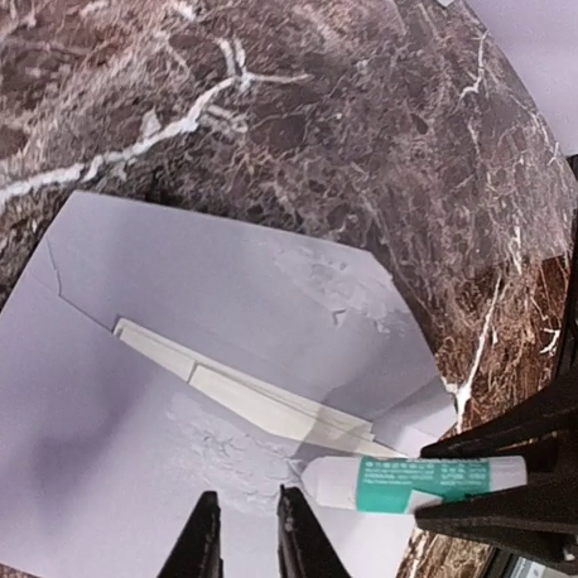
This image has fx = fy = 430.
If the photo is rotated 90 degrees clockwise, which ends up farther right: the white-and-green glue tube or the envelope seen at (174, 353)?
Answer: the envelope
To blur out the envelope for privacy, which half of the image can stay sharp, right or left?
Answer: right
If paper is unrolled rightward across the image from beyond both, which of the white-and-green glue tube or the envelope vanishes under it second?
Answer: the white-and-green glue tube
